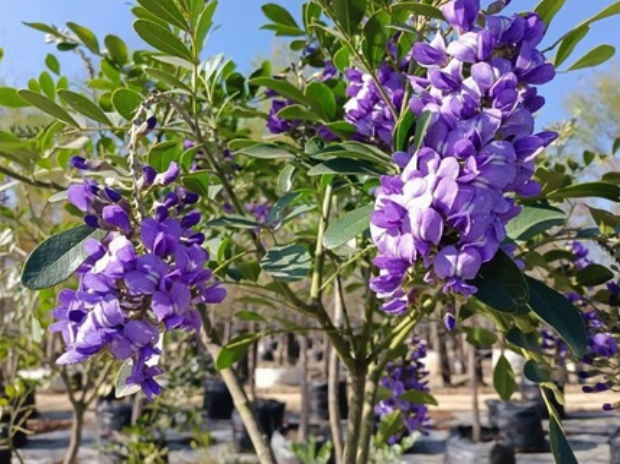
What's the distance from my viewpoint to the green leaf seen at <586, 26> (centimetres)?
Around 50.9 cm
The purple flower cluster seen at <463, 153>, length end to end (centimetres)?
Around 14.2 cm
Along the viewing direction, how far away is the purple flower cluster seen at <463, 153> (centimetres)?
Around 39.9 cm
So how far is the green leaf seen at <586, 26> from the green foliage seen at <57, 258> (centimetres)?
Around 31.6 cm
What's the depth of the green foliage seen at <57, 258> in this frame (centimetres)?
Around 42.5 cm
